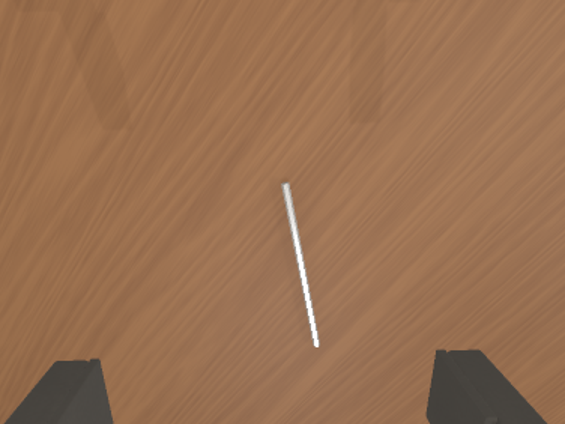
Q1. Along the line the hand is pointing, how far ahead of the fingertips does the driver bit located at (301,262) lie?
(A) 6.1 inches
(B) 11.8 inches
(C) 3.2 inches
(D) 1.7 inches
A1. C

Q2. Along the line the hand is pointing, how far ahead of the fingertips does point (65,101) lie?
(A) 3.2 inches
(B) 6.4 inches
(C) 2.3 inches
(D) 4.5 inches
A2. A

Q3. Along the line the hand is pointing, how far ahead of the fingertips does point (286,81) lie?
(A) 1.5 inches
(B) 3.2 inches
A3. B

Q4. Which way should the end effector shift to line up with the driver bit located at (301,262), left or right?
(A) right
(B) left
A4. A

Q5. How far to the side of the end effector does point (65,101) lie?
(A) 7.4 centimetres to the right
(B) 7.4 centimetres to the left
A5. B

